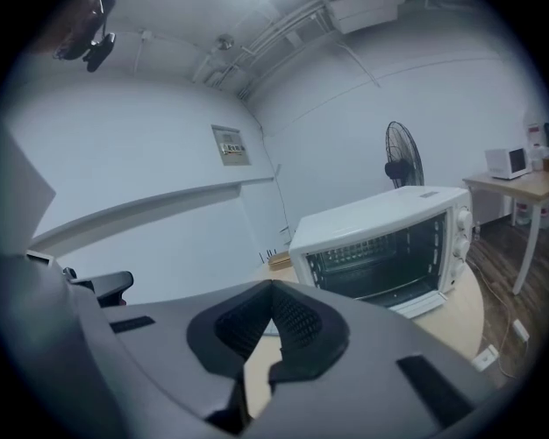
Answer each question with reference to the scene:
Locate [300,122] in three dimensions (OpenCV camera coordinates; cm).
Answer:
(35.9, -135.1, 156.9)

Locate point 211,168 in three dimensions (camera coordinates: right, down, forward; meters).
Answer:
(-0.637, -0.517, 1.219)

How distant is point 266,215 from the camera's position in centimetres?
179.1

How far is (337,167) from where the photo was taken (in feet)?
4.93

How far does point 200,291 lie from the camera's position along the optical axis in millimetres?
1037

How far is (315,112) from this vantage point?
55.88 inches

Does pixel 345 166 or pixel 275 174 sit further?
pixel 275 174

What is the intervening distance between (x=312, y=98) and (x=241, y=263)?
230.4cm

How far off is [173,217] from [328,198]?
1765 mm

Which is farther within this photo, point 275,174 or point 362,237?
point 275,174

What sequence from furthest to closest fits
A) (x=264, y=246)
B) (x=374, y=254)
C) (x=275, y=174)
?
(x=275, y=174) → (x=264, y=246) → (x=374, y=254)

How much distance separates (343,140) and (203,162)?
1602 millimetres

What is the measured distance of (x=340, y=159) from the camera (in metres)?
1.45

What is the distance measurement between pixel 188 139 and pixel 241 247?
1290 mm

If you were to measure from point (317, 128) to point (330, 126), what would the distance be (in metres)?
0.17

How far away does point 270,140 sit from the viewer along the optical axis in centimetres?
189.8

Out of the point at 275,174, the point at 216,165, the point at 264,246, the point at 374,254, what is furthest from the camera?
the point at 275,174

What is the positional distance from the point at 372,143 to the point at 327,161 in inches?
23.09

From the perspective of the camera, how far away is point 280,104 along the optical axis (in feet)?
5.31

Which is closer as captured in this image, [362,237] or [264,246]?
[362,237]

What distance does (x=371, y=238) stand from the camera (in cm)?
20.3

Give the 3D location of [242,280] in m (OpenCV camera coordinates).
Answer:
(-0.362, 0.696, 1.397)

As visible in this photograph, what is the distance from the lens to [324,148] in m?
1.52
